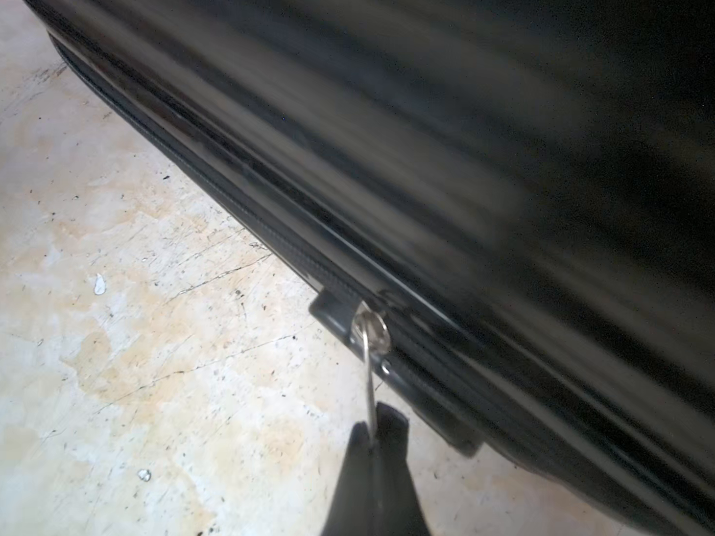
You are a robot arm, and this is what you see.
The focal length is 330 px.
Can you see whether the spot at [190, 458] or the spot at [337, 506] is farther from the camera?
Of the two, the spot at [190, 458] and the spot at [337, 506], the farther is the spot at [190, 458].
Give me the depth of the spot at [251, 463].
In camera coordinates, the spot at [251, 463] has a depth of 7.6in.
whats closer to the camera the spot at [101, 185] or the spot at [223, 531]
Of the two, the spot at [101, 185] and the spot at [223, 531], the one nearest the camera is the spot at [223, 531].
